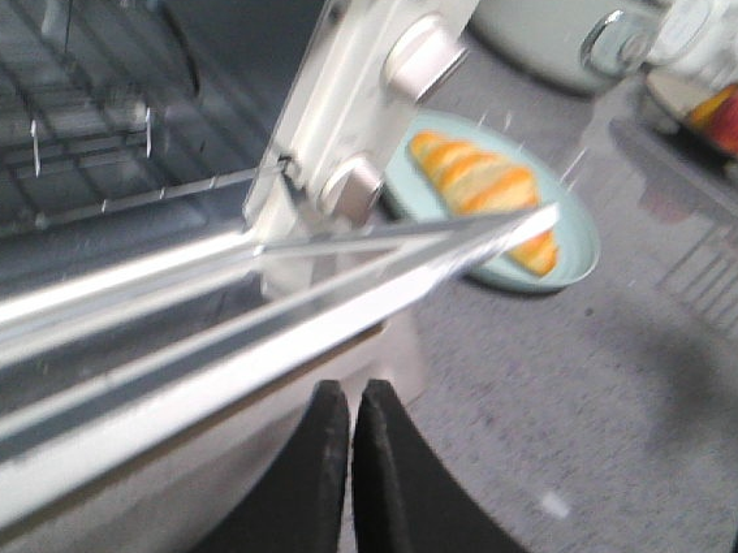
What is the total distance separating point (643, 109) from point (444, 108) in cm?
39.7

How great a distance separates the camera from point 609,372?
445 mm

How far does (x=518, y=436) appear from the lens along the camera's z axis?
0.369 meters

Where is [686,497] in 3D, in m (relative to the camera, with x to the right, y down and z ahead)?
(0.187, 0.130, 0.392)

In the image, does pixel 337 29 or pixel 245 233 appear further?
pixel 245 233

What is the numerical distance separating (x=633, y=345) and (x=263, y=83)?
33.4cm

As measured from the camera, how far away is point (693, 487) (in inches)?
15.77

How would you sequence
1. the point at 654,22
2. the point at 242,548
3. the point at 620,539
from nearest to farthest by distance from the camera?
the point at 242,548 → the point at 620,539 → the point at 654,22

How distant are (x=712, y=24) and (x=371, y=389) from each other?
117.9cm

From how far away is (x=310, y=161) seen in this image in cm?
29.3

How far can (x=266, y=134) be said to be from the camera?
30.8 centimetres

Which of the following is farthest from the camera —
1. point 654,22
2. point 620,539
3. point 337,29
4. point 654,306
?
point 654,22

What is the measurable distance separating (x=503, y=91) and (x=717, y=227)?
0.271 meters

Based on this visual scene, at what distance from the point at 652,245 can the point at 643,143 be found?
9.00 inches

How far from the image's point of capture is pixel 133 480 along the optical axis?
26.0 centimetres

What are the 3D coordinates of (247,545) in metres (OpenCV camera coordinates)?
(-0.012, 0.027, 0.067)

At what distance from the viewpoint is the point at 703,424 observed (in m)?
0.448

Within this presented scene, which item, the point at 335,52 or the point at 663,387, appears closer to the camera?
the point at 335,52

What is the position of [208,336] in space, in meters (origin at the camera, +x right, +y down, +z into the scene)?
(-0.037, 0.014, 0.150)

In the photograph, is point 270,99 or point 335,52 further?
point 270,99

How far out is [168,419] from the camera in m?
0.112

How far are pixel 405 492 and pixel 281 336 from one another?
61 mm

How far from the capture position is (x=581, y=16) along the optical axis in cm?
74.5
